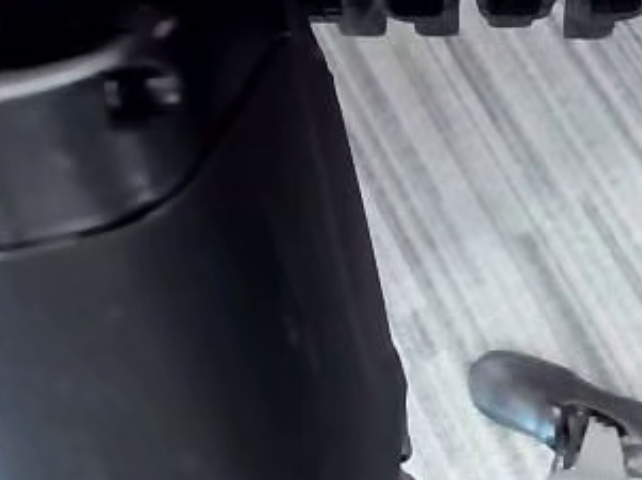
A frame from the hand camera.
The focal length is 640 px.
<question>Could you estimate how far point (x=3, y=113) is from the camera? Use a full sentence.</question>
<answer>Relative to the camera, point (x=3, y=113) sits at a depth of 0.051 m.</answer>
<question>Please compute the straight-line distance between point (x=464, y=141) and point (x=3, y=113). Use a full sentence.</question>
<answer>The Euclidean distance from point (x=464, y=141) to point (x=3, y=113) measures 0.655 m.</answer>
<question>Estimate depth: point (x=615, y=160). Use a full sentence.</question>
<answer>The range from the camera to point (x=615, y=160) is 0.592 m.</answer>
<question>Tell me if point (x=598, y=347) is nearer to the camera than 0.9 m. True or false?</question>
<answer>true</answer>
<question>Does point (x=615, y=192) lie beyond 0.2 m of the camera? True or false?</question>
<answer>true</answer>
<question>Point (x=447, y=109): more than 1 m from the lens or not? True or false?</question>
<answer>false</answer>
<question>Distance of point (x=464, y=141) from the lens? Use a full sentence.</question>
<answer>From the look of it, point (x=464, y=141) is 0.675 m from the camera.</answer>
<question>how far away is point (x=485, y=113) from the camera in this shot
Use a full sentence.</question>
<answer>The camera sees point (x=485, y=113) at a depth of 0.659 m.</answer>
